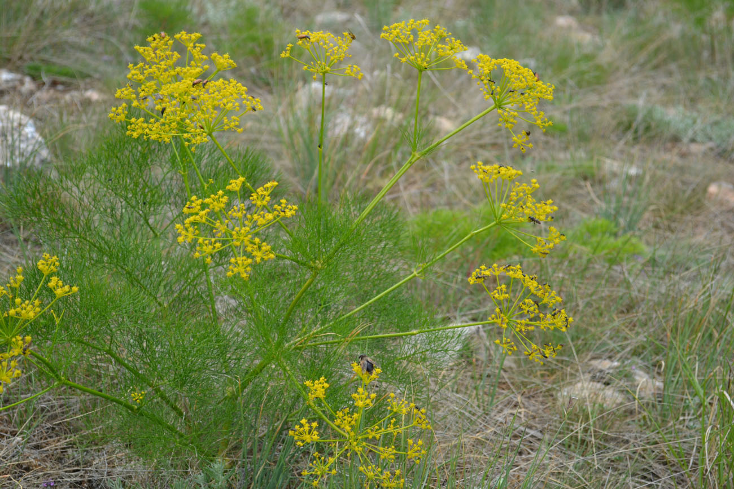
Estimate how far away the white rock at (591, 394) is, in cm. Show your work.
Endpoints: (561, 391), (625, 398)
Actual size: about 28.6 cm
Size in pixels = sqrt((625 - 561)^2 + (398 - 391)^2) = 64 px
Focal length: about 630 px
Distance = focal length * actual size / size in pixels = 630 * 28.6 / 64 = 281.5 cm
